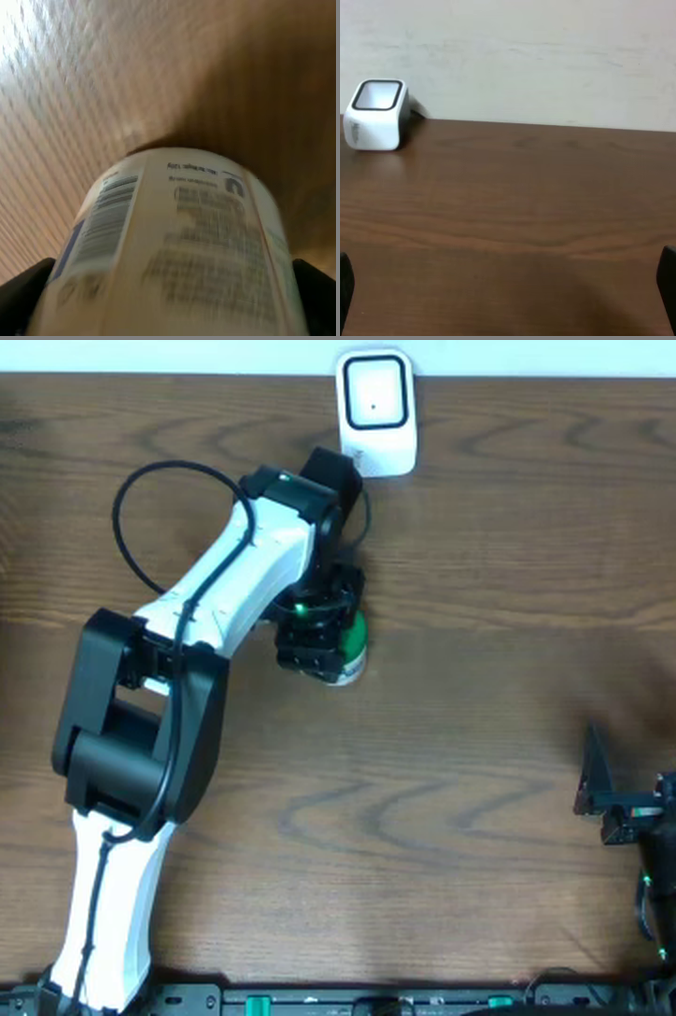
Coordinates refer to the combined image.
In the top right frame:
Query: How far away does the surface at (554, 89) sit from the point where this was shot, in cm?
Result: 57.5
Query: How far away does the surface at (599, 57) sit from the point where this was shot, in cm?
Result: 54.2
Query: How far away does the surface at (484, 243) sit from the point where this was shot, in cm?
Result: 32.4
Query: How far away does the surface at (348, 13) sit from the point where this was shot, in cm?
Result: 52.7
